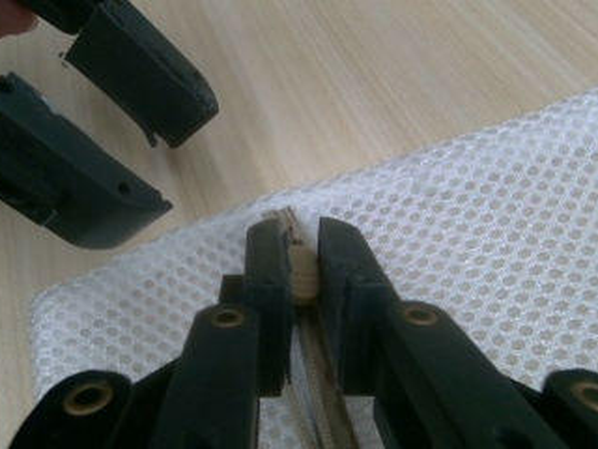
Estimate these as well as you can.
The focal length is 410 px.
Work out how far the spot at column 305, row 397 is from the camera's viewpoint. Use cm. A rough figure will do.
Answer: About 9 cm.
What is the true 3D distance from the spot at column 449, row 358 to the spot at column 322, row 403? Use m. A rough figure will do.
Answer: About 0.04 m.
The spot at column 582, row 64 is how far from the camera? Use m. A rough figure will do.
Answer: About 0.15 m.
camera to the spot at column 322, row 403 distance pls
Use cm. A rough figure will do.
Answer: About 9 cm.
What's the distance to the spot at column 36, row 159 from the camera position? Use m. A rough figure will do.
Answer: About 0.07 m.
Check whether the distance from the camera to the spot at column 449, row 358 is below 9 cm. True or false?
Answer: True.
